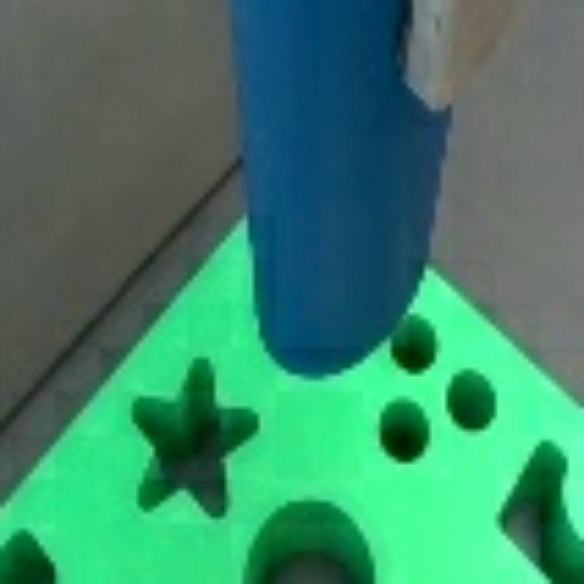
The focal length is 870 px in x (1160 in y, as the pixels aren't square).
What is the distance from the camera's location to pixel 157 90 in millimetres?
460

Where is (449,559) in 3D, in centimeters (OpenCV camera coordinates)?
(6.3, 7.9, 35.8)

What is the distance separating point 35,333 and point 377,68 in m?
0.336

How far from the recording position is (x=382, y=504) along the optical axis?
367 millimetres

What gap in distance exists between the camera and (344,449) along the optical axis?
37.7 cm

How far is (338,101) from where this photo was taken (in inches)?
5.55

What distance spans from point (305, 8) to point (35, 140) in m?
0.328

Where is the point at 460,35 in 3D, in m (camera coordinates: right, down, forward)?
(0.024, -0.028, 0.122)

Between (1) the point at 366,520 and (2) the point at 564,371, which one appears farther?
(2) the point at 564,371

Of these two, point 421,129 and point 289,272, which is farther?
point 289,272

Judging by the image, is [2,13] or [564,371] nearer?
[2,13]

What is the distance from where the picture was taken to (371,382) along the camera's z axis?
0.388 metres

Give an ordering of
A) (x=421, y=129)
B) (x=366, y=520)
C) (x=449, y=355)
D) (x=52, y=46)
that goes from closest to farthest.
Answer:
(x=421, y=129) < (x=366, y=520) < (x=449, y=355) < (x=52, y=46)

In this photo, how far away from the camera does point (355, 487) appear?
1.215ft

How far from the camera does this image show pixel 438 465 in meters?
0.372

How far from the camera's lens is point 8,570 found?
0.377m

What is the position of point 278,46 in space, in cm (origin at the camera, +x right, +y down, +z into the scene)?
(-0.2, -2.9, 13.5)

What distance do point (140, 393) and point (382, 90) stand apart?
0.268 meters

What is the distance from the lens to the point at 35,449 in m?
0.435

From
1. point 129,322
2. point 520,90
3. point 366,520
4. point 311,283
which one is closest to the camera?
point 311,283

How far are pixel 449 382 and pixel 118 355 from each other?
172 mm

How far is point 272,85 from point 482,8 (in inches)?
1.45

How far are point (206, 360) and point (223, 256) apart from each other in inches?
1.62
